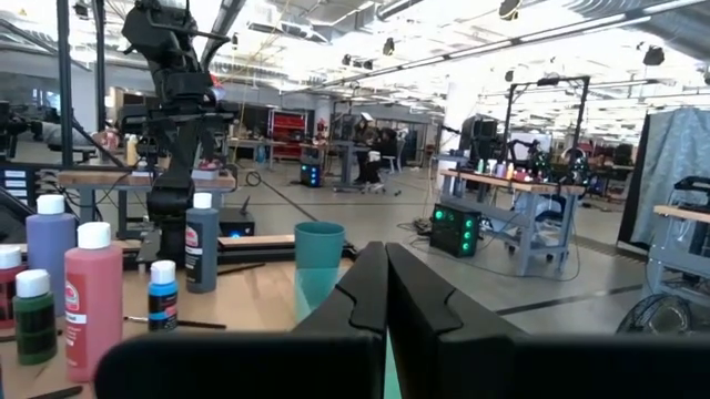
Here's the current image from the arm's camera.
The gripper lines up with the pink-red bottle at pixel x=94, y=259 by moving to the left.
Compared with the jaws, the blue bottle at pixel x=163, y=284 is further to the left in the image.
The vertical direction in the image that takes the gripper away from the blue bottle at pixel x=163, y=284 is up.
